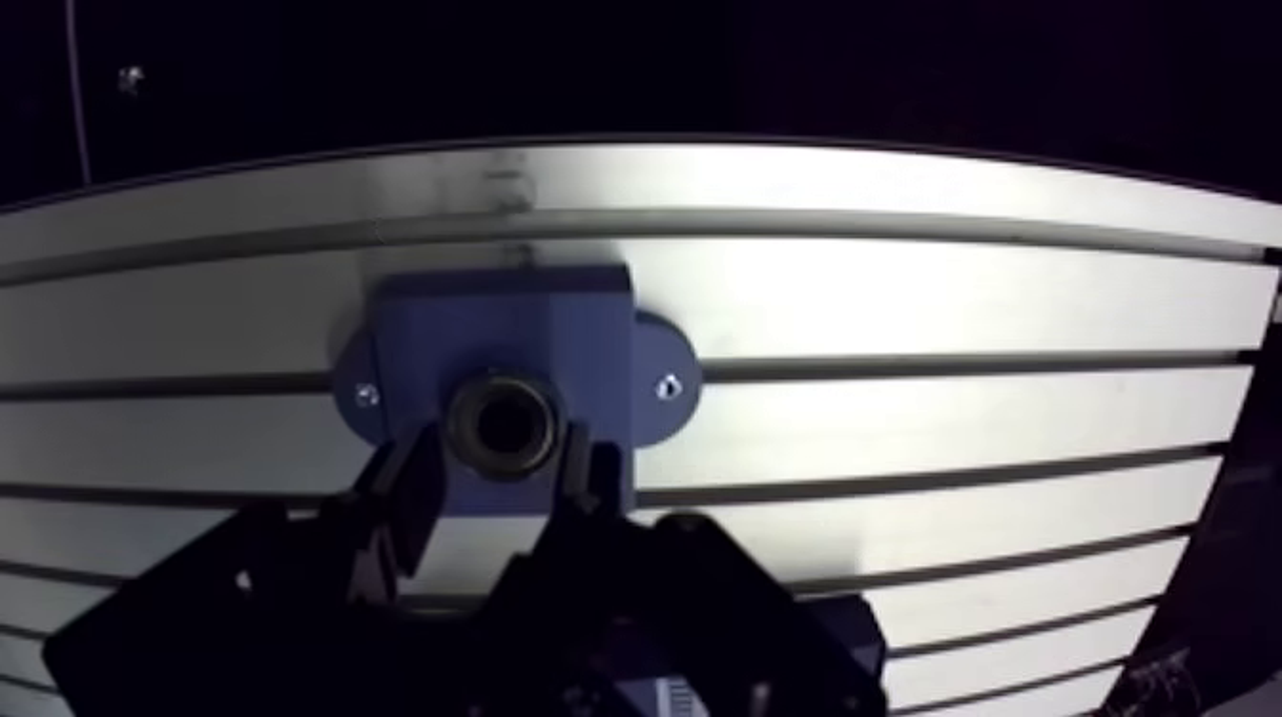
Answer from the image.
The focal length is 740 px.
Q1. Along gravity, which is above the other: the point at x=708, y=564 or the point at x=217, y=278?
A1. The point at x=708, y=564.

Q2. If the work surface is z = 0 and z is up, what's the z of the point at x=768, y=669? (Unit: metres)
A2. 0.149 m.

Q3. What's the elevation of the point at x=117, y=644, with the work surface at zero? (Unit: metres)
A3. 0.151 m.

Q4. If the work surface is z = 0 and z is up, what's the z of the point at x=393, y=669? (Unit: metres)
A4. 0.151 m.

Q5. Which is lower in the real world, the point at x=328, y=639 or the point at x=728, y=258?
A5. The point at x=728, y=258.

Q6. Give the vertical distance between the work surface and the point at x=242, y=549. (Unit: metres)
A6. 0.118 m.

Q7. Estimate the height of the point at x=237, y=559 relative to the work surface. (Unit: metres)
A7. 0.120 m.

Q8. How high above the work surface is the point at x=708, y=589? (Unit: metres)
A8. 0.129 m.

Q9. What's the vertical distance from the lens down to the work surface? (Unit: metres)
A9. 0.217 m.

